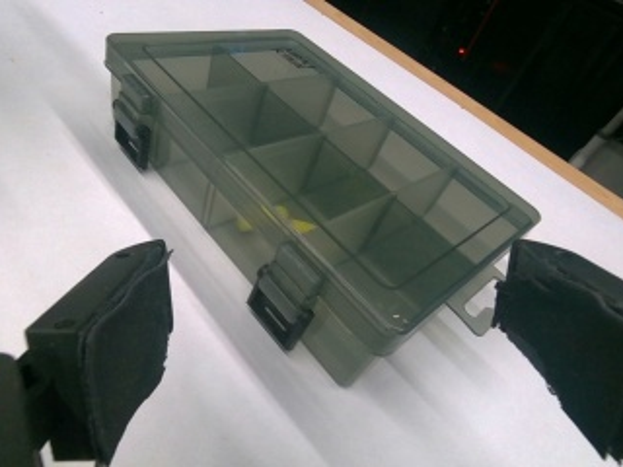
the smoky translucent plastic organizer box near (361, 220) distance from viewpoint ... 18.2cm
